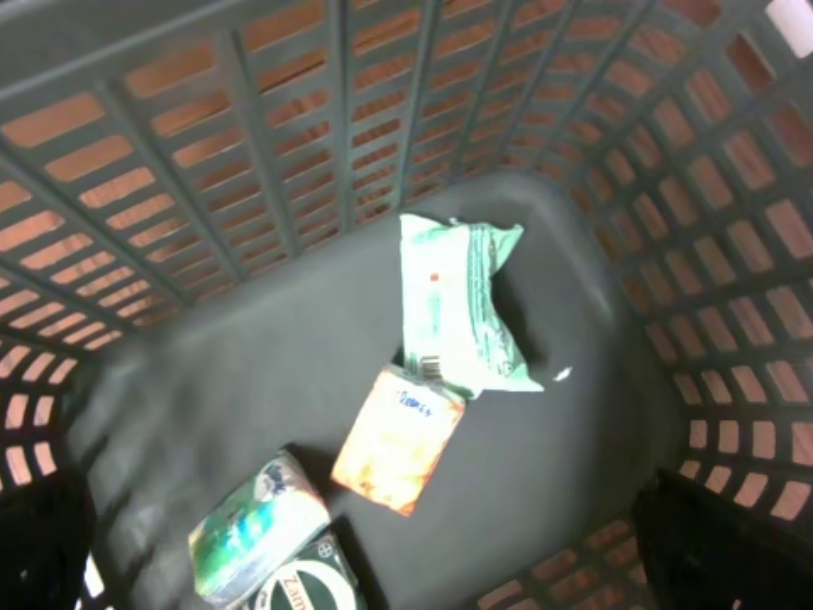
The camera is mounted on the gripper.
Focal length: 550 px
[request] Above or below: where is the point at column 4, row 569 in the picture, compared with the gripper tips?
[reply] Below.
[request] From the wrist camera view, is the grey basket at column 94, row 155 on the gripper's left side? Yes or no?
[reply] Yes.
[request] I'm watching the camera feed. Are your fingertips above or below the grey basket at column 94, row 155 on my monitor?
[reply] Below.
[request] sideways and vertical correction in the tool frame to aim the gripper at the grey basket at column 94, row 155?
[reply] 8.5 centimetres to the left, 3.8 centimetres up.
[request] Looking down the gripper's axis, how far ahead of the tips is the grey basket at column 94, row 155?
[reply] 10.9 centimetres.
